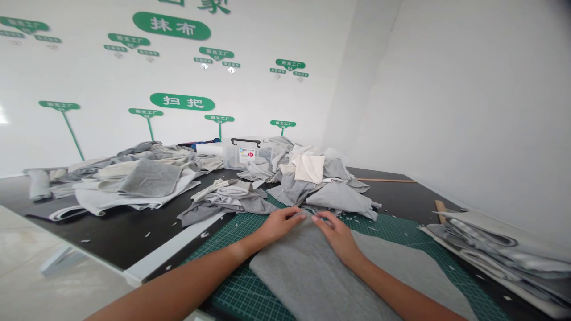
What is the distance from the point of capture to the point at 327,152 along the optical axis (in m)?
0.709

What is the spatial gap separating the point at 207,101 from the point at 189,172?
53.05 inches

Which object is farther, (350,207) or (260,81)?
(260,81)

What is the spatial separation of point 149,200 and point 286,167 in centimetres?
54.2

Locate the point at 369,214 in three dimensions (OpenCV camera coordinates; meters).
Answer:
(0.316, 0.262, 0.496)

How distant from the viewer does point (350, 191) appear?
0.544 m

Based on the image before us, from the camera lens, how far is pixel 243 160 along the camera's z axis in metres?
0.893

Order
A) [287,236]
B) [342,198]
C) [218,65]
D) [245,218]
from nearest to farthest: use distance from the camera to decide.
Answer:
[287,236] < [245,218] < [342,198] < [218,65]

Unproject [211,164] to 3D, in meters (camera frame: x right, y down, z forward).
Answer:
(-0.489, 0.050, 0.937)

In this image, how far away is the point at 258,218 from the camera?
0.463 m

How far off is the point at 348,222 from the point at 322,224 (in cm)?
19.3

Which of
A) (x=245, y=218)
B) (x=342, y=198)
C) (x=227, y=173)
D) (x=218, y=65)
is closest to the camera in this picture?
(x=245, y=218)

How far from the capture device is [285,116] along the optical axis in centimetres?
168.7

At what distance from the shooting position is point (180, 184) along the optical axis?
636 millimetres

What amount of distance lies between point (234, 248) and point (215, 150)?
40.06 inches

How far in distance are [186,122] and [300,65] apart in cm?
157.7

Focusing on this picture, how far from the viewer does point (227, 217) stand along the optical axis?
46.3 centimetres

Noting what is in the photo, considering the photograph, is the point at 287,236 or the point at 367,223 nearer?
the point at 287,236

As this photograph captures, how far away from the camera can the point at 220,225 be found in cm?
42.1

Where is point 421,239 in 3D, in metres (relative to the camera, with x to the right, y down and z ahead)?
(0.438, 0.336, 0.430)

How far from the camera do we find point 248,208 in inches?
18.88

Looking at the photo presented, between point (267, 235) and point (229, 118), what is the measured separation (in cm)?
175.1

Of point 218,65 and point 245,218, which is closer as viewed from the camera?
point 245,218
